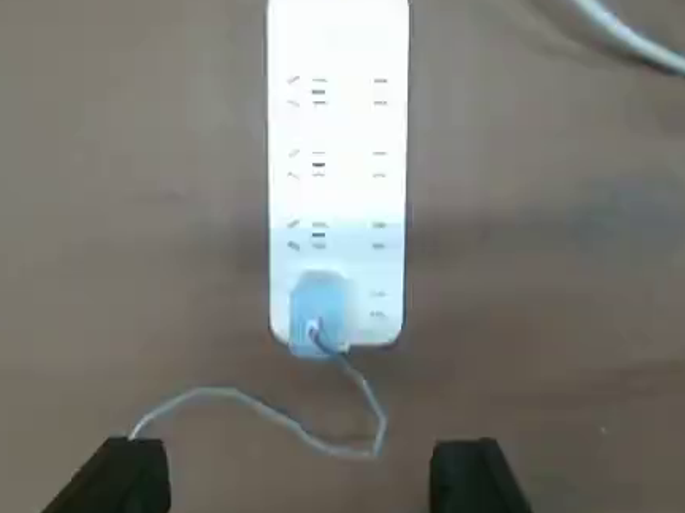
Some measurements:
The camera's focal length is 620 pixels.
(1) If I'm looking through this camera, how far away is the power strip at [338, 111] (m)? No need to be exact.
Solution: As far as I can tell, the power strip at [338, 111] is 0.36 m from the camera.
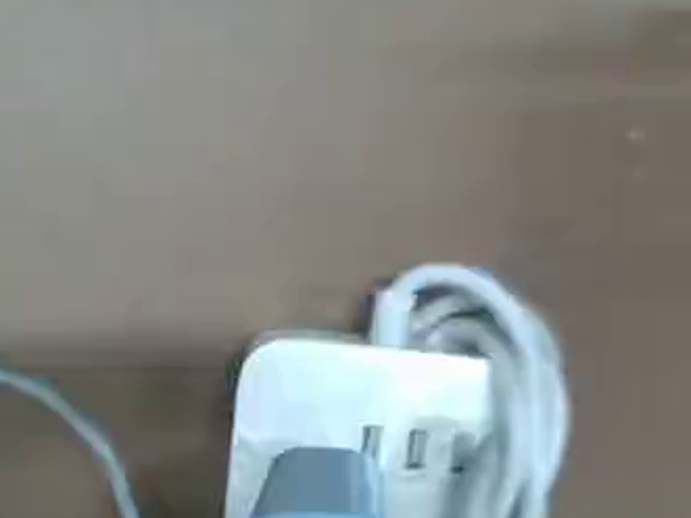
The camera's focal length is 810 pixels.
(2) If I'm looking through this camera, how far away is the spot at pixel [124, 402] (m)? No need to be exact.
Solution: As far as I can tell, the spot at pixel [124, 402] is 0.24 m from the camera.
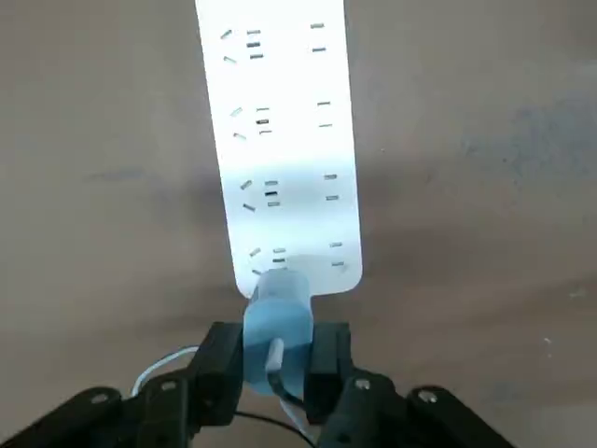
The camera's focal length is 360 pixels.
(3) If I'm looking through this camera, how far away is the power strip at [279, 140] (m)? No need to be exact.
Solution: As far as I can tell, the power strip at [279, 140] is 0.21 m from the camera.
